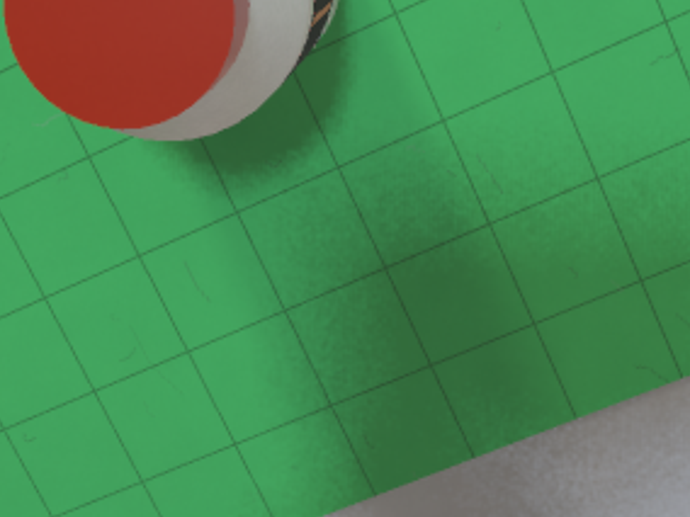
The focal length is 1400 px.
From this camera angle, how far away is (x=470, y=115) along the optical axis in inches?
10.46

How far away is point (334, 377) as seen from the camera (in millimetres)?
282

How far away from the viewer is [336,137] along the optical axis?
0.27 metres

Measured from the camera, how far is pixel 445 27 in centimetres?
26.2

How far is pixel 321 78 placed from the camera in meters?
0.27

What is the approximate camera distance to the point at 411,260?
274 millimetres

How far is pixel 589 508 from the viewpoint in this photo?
286 millimetres

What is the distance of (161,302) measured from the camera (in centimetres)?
28.0
